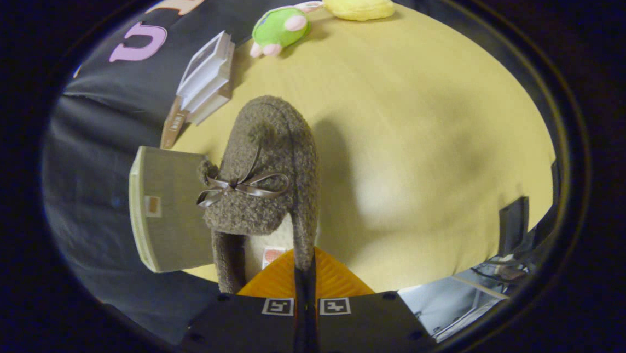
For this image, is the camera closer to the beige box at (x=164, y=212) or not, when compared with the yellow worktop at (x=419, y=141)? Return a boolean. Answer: false
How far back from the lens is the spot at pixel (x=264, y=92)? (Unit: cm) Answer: 31.8 centimeters
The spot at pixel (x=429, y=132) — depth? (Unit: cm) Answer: 17.6 centimeters
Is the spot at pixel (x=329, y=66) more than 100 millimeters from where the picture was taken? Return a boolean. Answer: true
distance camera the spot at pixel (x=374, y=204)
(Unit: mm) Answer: 198 millimeters
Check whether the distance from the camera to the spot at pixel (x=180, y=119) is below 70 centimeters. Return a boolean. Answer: true
